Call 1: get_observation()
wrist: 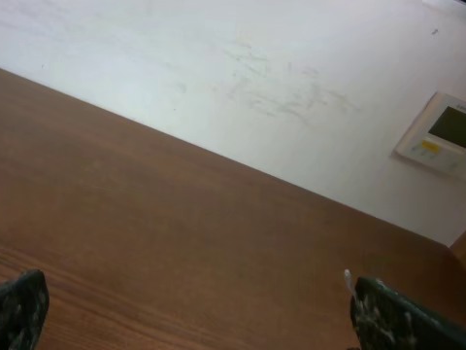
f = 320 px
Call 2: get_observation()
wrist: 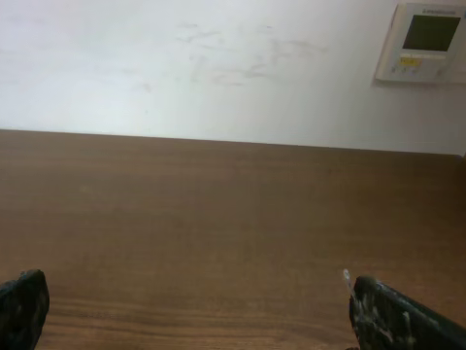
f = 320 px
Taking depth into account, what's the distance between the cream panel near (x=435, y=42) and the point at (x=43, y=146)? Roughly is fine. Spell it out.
seventy-two centimetres
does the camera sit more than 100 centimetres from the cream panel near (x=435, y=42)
nope
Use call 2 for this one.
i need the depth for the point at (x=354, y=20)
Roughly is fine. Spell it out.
fifty-six centimetres
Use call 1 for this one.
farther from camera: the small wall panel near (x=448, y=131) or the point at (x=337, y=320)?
the small wall panel near (x=448, y=131)
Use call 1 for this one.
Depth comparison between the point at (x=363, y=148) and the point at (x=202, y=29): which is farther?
the point at (x=363, y=148)
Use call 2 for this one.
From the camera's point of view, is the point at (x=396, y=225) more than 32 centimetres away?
yep
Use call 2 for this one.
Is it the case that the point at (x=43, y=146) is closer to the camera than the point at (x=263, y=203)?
nope
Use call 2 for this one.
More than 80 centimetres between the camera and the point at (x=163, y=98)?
nope
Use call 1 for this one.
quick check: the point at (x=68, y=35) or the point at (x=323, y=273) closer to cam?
the point at (x=323, y=273)
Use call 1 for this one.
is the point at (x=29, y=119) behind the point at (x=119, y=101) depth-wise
nope
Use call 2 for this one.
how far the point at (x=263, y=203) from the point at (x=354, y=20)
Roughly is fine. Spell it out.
thirty-six centimetres
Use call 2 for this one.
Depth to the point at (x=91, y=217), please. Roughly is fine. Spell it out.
thirty-eight centimetres
